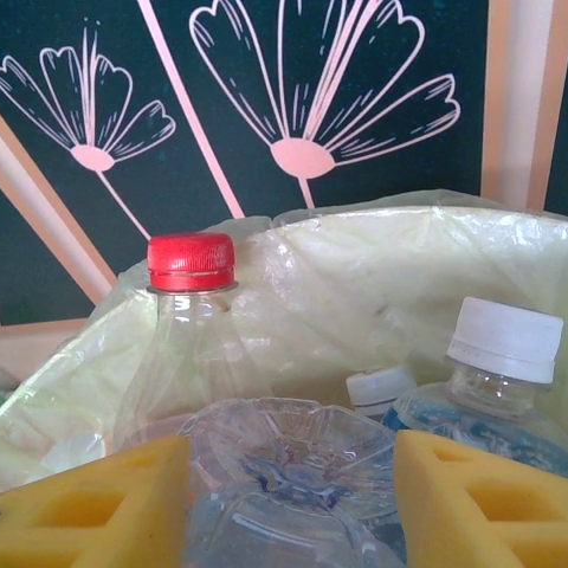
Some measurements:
tool tip to the red-cap bottle at pixel [191, 260] along axis - 7.6 cm
forward distance from the gripper tips along the approach axis to the red-labelled bottle at pixel [198, 363] - 8.5 cm
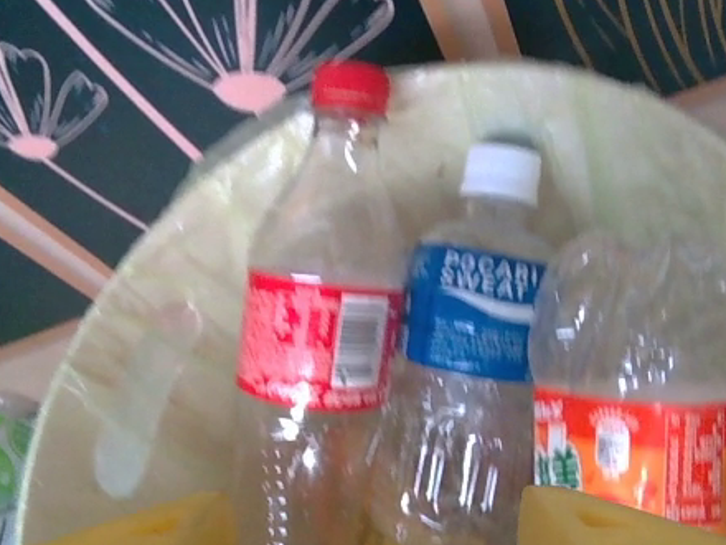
tool tip to the bin at pixel [139, 398] along axis - 16.3 cm
forward distance from the gripper tips along the approach axis to the red-capped bottle at pixel [325, 263] - 14.4 cm
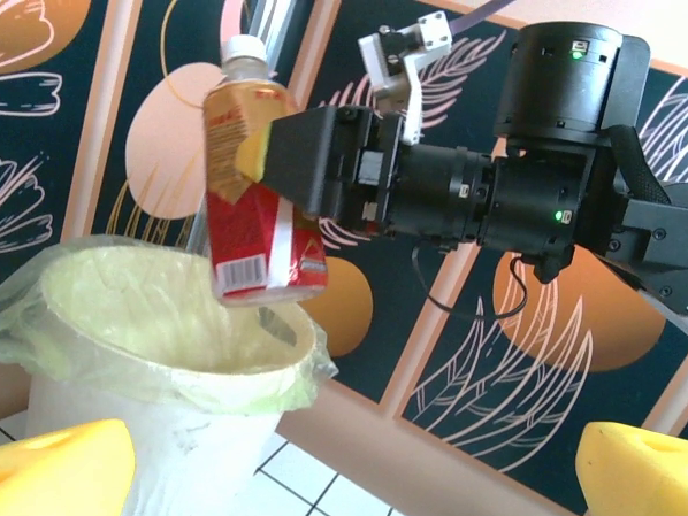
tool tip to the orange-brown labelled bottle at pixel [267, 255] along axis - 17.8 cm
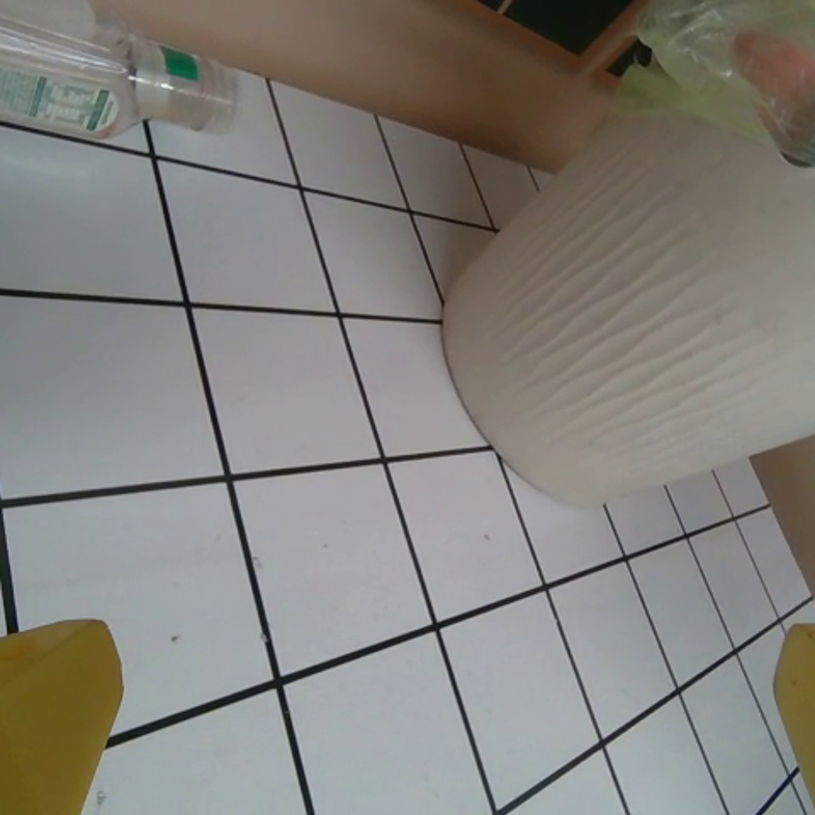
tool tip to the plastic bottle at pixel [46, 67] along axis - 28.9 cm
